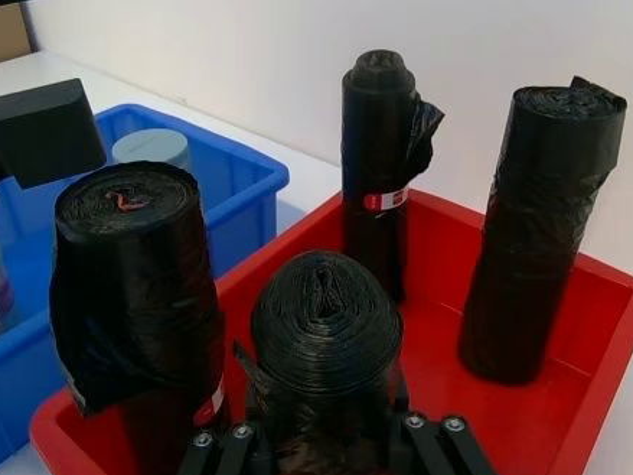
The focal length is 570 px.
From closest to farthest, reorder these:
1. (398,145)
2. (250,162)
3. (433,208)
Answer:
1. (398,145)
2. (433,208)
3. (250,162)

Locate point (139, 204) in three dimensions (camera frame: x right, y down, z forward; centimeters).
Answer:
(-5.6, -1.1, 17.8)

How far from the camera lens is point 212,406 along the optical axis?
0.738 feet

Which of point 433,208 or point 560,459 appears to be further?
point 433,208

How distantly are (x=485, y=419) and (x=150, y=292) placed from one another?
20.7 centimetres

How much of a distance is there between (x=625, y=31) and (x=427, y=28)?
129 millimetres

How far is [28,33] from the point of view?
764mm

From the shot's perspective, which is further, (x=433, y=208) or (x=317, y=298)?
(x=433, y=208)

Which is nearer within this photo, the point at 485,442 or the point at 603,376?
the point at 603,376

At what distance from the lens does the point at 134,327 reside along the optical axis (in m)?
0.187

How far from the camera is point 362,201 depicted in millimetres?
313

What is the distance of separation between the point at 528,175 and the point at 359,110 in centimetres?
8.7

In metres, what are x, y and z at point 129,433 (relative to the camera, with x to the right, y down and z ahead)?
(-0.076, 0.079, 0.234)

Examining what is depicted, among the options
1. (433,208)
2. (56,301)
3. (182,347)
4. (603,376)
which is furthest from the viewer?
(433,208)

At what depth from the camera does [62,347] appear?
0.166m

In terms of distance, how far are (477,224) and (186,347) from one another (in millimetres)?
196

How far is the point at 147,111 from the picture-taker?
0.447 meters

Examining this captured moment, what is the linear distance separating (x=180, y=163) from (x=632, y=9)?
0.934ft

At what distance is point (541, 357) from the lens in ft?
1.036

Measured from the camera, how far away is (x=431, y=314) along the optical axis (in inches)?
14.45

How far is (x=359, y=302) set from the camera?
0.450ft

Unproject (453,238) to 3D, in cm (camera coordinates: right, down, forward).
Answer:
(8.2, 0.0, 34.2)

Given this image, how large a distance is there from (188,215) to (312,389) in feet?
0.248
